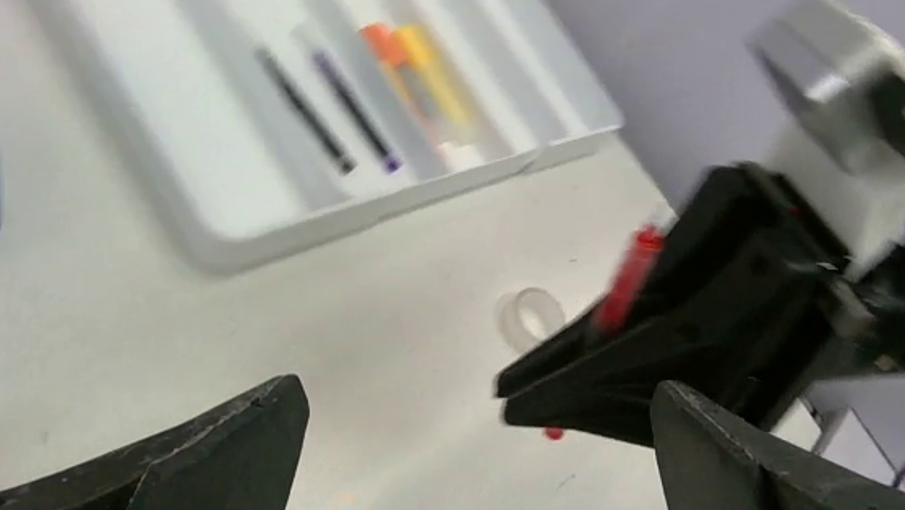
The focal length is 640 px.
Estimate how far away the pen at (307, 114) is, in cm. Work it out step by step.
Physical span ≈ 11.8 cm
Edges: (257, 48), (351, 171)
Apparent span = √((351 − 257)² + (171 − 48)²) = 155 px
Distance = focal length × physical span ÷ apparent span = 640 × 11.8 ÷ 155 = 48.7 cm
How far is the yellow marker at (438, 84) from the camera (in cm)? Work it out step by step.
Physical span ≈ 11.4 cm
Edges: (406, 26), (469, 138)
Apparent span = √((469 − 406)² + (138 − 26)²) = 129 px
Distance = focal length × physical span ÷ apparent span = 640 × 11.4 ÷ 129 = 56.6 cm
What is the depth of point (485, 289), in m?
0.512
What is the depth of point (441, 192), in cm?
51.6
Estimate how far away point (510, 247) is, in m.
0.547
